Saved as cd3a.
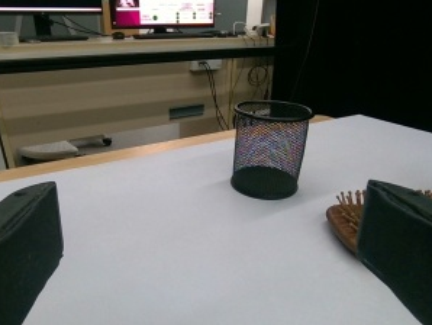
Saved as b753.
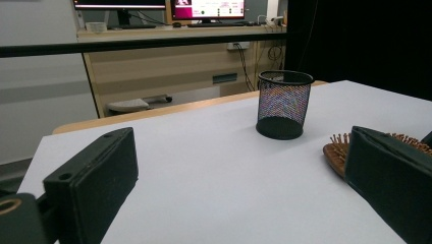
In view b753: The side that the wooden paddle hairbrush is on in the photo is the right.
